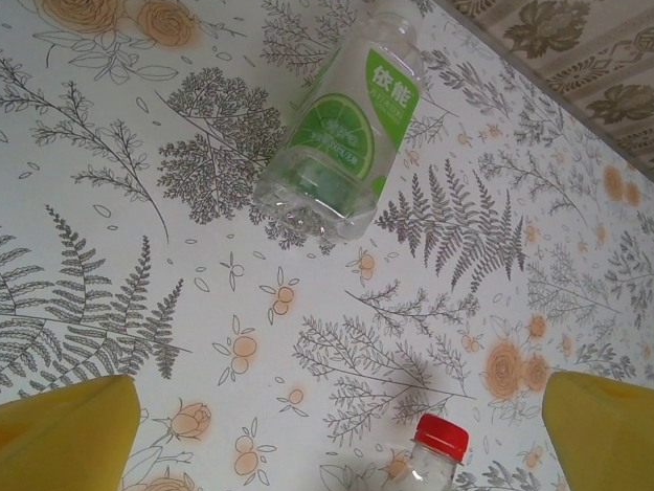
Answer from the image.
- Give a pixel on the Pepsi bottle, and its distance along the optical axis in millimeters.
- I don't see a Pepsi bottle.
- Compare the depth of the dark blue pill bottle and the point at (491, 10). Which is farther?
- This photo doesn't show any dark blue pill bottle.
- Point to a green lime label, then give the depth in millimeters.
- (339, 138), 201 millimeters
